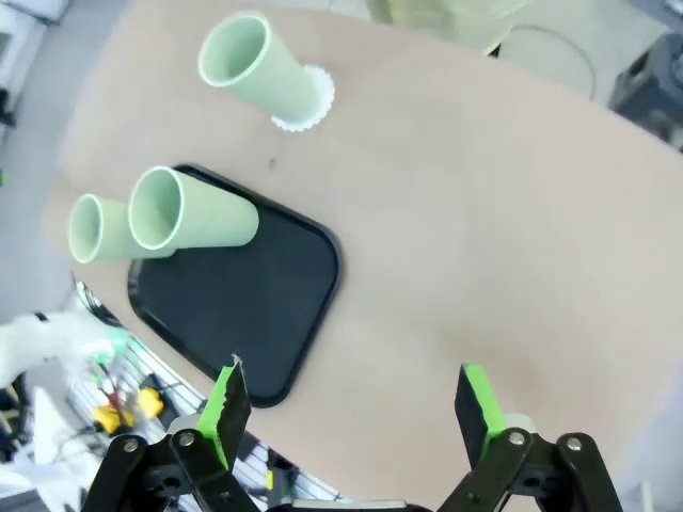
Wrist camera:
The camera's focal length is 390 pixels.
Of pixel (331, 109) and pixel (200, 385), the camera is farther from pixel (200, 385).
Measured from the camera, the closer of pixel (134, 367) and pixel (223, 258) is pixel (223, 258).
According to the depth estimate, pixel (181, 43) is 22.2 inches from the camera.
